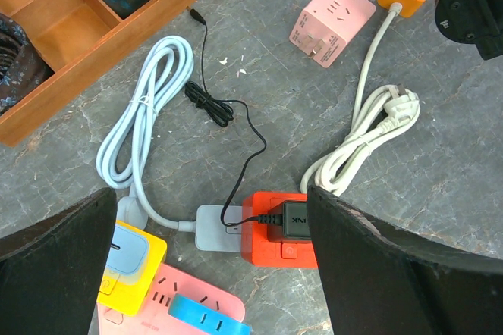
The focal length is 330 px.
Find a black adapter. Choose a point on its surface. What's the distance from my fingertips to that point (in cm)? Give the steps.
Where the fingertips would meet: pixel (210, 195), depth: about 14.9 cm
Black adapter: pixel (290, 232), depth: about 21.3 cm
Forward = object depth - fingertip depth = 21.3 - 14.9 = 6.4 cm
Right of the fingertips: about 5.2 cm
Down from the fingertips: about 3.2 cm
Distance = sqrt(forward^2 + right^2 + down^2) = sqrt(6.4^2 + 5.2^2 + 3.2^2) = 8.8 cm
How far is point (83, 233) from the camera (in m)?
0.111
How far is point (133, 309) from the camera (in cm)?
25.5
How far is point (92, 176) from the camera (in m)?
0.348
